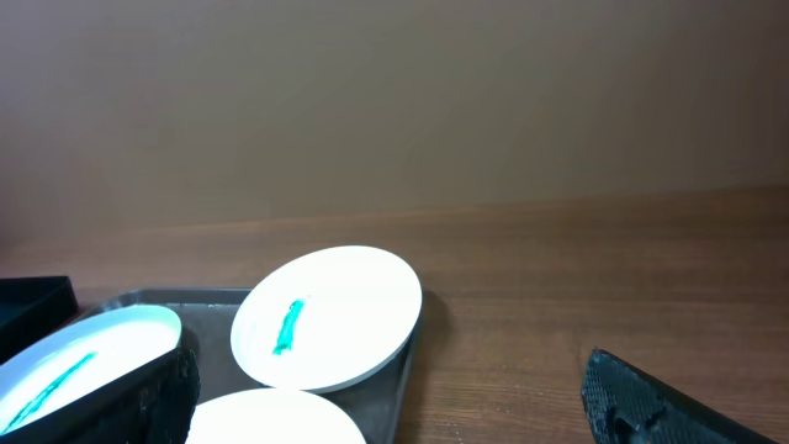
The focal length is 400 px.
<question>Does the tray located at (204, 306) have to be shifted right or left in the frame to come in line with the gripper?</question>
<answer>right</answer>
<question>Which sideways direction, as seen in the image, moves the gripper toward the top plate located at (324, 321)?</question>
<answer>left</answer>
